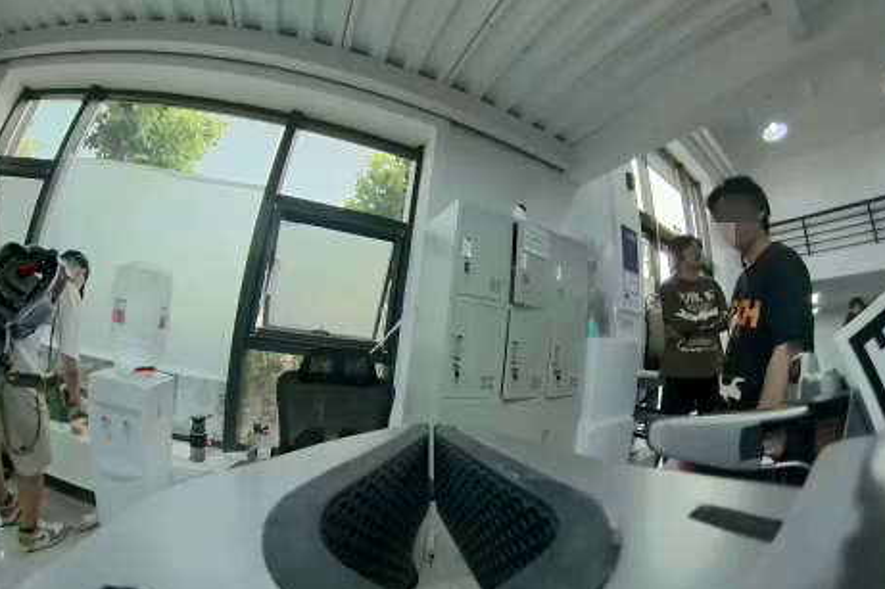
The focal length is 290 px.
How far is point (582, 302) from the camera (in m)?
1.500
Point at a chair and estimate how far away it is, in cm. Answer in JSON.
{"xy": [333, 396], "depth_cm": 119.9}
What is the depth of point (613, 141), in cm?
181.0
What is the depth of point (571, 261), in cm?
150.3
